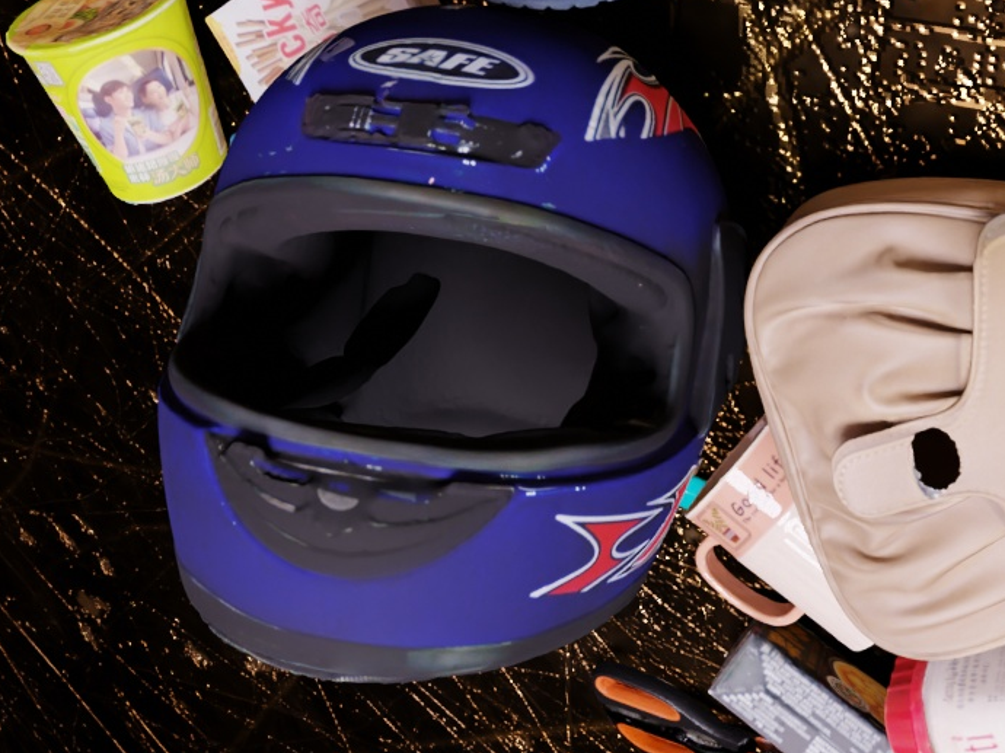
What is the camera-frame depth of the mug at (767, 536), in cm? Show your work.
Edges: (755, 425), (863, 650)
Physical size across the line of sight: about 12.7 cm
Size in pixels = sqrt((863 - 755)^2 + (650 - 425)^2) = 250 px
Focal length: about 1340 px
Distance = focal length * physical size / size in pixels = 1340 * 12.7 / 250 = 68.1 cm
